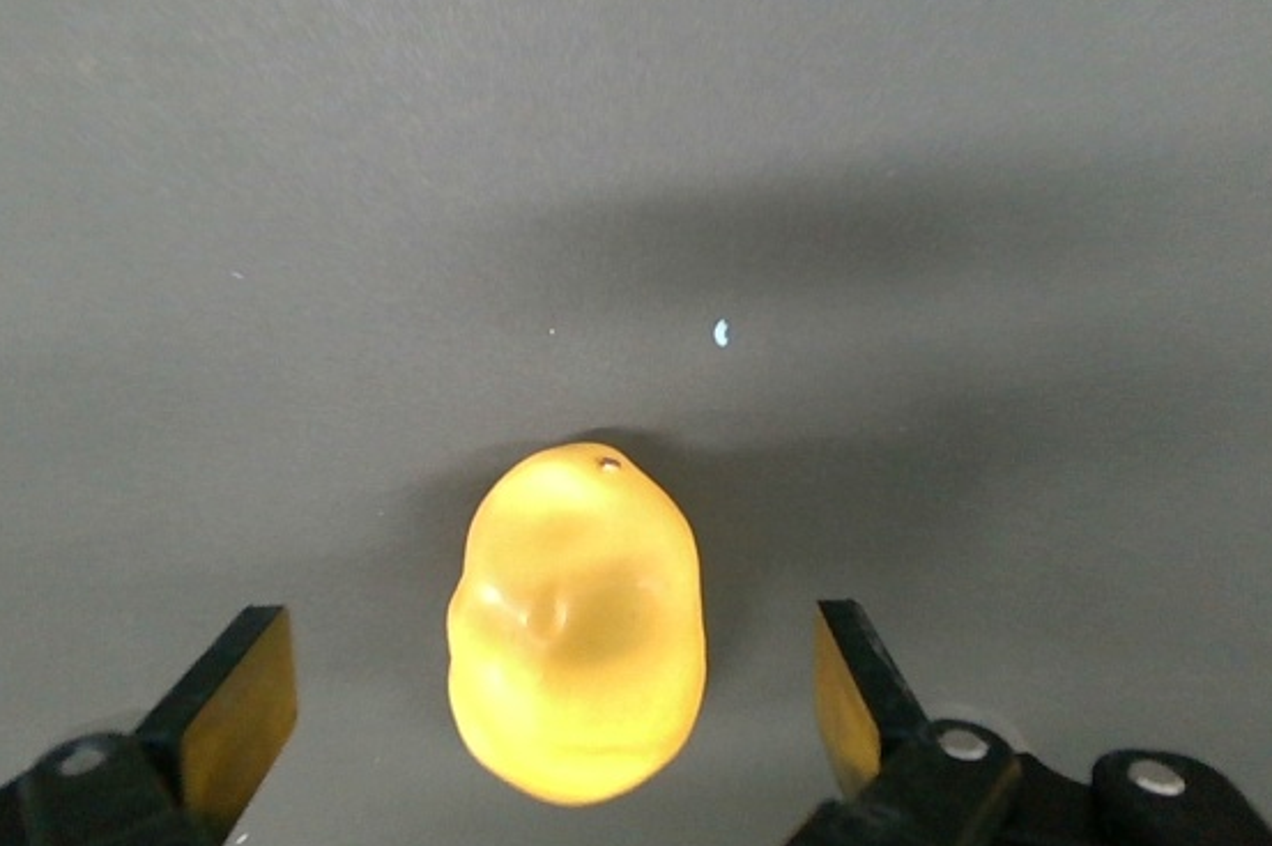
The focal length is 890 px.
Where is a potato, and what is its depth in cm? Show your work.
Location: (576, 626)
Edge pixels: (569, 445), (583, 803)
Apparent size = √((583 − 569)² + (803 − 445)²) = 358 px
Real size ≈ 8.2 cm
Depth = focal length × real size ÷ apparent size = 890 × 8.2 ÷ 358 = 20.4 cm
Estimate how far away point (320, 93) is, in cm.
21.8
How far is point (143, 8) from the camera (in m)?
0.21
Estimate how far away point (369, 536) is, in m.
0.25
